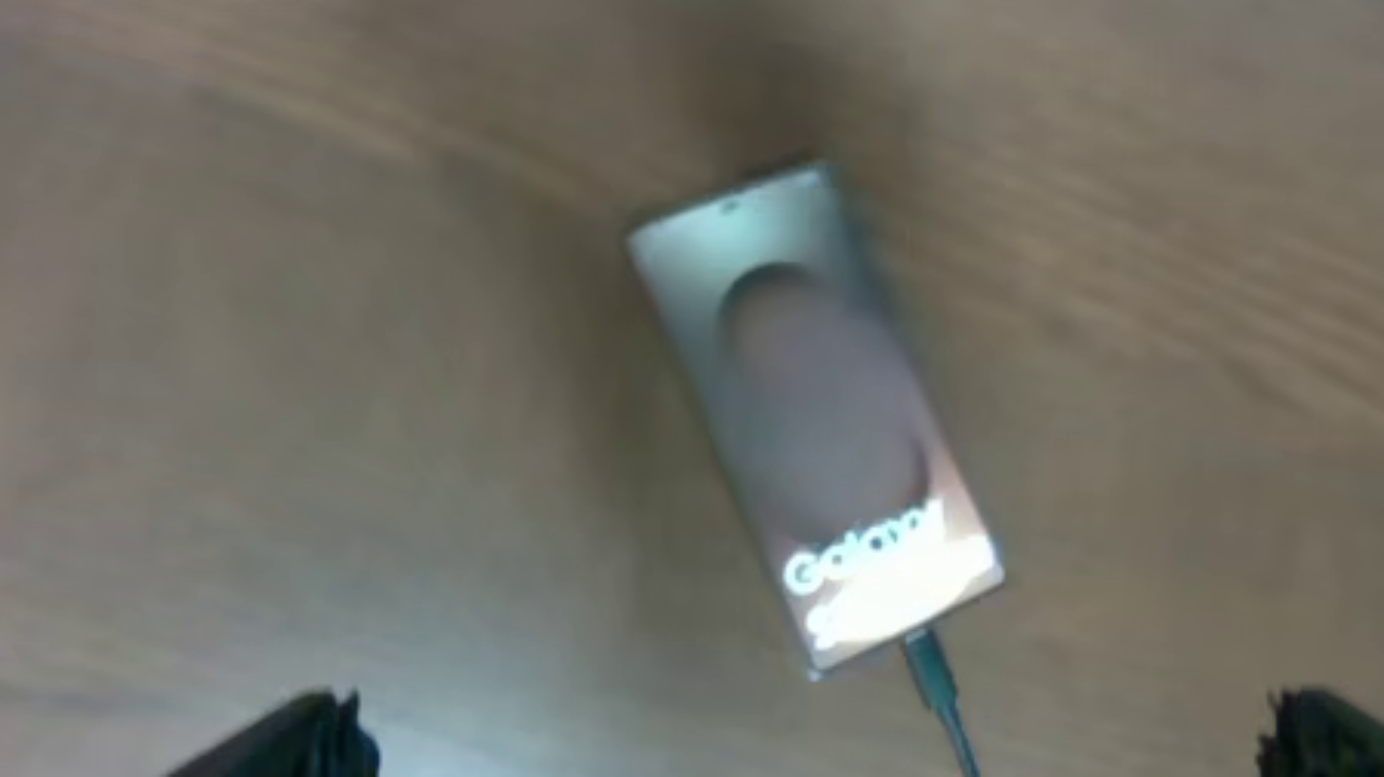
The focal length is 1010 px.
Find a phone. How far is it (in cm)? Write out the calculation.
Pixel: (756, 272)
Endpoints: (725, 196), (912, 629)
Size in the image = √((912 − 725)² + (629 − 196)²) = 472 px
Actual size ≈ 15.9 cm
Depth = focal length × actual size / size in the image = 1010 × 15.9 / 472 = 34.0 cm
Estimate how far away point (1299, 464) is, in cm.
38.9
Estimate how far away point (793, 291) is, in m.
0.344
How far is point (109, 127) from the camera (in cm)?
31.2
